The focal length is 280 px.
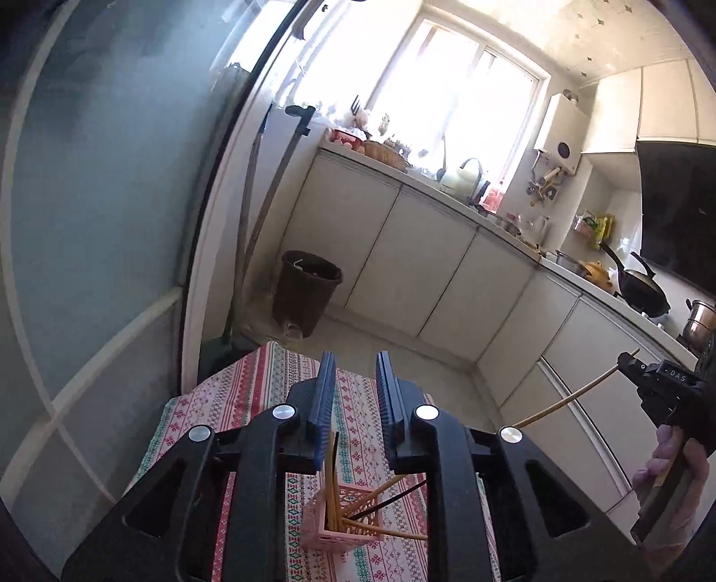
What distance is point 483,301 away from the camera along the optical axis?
1289 millimetres

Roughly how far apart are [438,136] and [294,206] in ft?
3.726

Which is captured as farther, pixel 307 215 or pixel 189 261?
pixel 307 215

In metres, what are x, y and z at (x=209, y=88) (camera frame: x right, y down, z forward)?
(-0.146, -0.200, 0.185)

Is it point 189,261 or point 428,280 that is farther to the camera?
point 428,280

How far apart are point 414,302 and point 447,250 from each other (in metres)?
0.300

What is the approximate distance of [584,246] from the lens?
4.311 ft

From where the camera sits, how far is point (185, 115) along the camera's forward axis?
7.00 inches

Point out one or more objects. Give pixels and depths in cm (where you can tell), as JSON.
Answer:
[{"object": "bright window", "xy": [452, 85]}, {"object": "dark bin", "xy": [307, 291], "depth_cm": 102.0}, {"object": "patterned red-and-green cloth", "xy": [251, 394], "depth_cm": 45.8}, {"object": "pink basket", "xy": [344, 519], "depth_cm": 25.3}]

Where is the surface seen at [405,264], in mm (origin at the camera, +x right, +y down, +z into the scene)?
(218, -131, 1249)

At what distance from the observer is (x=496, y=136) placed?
1.525 metres

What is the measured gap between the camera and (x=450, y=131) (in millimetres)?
1561

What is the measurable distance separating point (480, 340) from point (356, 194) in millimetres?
980

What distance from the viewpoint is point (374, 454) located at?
17.52 inches

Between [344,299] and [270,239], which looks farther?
[344,299]

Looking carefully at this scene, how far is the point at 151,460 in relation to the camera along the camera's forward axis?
0.246 meters

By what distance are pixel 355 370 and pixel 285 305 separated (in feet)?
1.277

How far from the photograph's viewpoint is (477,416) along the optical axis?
44.35 inches
